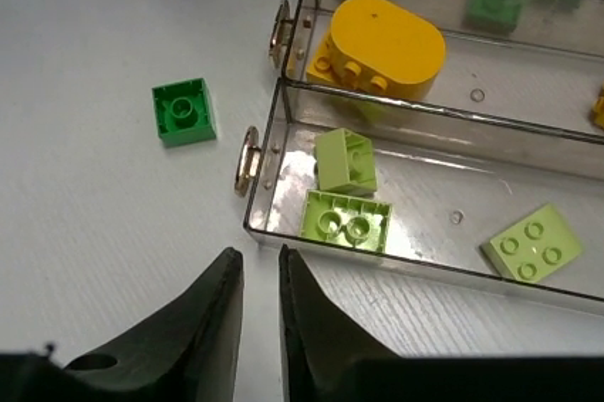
Which side of the gripper, right or left, faces toward the green lego at (x=537, y=245) in the camera image? Right
I want to add a text label beside the green lego at (x=537, y=245) on its side facing the gripper. Should it go to the right or left of the green lego at (x=537, y=245)? Left
With y measured upward from the image's bottom edge, is the y of the green lego at (x=537, y=245) greater than the y of the green brick at (x=346, y=162)? No
